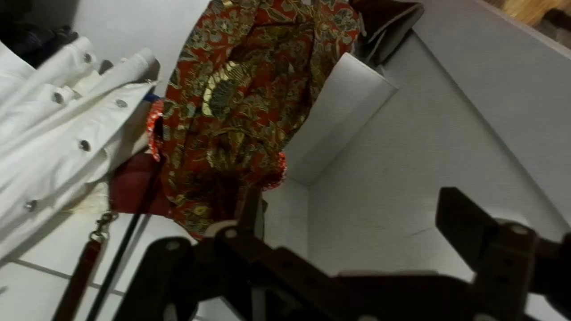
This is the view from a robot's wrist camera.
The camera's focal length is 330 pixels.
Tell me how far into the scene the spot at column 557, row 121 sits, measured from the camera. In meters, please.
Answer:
0.384 meters
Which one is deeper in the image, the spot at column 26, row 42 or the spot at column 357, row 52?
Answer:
the spot at column 357, row 52
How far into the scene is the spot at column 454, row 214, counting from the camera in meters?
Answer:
0.144 meters
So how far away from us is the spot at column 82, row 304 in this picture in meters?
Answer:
0.471 meters
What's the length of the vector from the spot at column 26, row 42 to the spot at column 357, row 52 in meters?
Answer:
0.710 meters
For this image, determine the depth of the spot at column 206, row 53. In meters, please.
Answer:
0.603 meters
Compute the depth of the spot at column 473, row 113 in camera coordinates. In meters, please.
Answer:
0.519 meters
